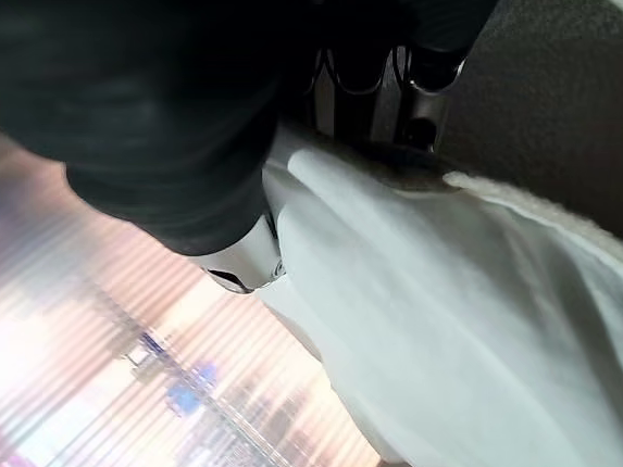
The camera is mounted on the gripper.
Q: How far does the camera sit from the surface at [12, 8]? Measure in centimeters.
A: 8.4
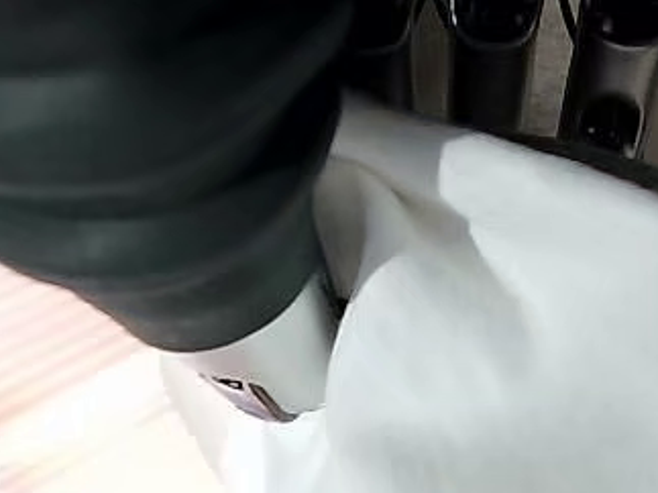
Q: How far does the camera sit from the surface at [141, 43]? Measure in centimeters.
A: 11.9
